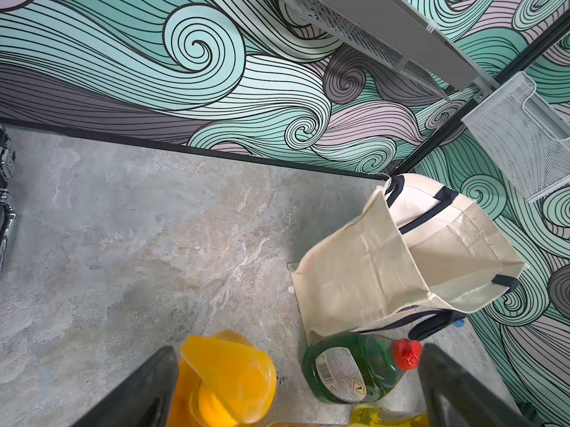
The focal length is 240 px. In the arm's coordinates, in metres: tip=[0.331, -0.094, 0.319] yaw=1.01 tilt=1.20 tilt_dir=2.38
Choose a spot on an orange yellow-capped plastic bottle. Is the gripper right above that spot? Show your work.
Orange yellow-capped plastic bottle: at (226, 382)
Spot straight below the gripper: (258, 370)
Gap right in the image ≈ -0.016 m
Gap up in the image ≈ -0.005 m
Image right, in the arm's axes = (cos(yaw), sin(yaw)) = (cos(1.01), sin(1.01)) = (0.532, 0.847)
Image up, in the arm's axes = (-sin(yaw), cos(yaw)) = (-0.847, 0.532)
Move = gap right × image right + gap up × image up = -0.016 × (0.532, 0.847) + (-0.005) × (-0.847, 0.532) = (-0.004, -0.016) m
New position = tip + move = (0.331, -0.094) + (-0.004, -0.016) = (0.327, -0.110) m
Distance to move = √((-0.004)² + (-0.016)²) = 0.016 m
Lined up (within 0.02 m)? 0.016 < 0.02, so yes
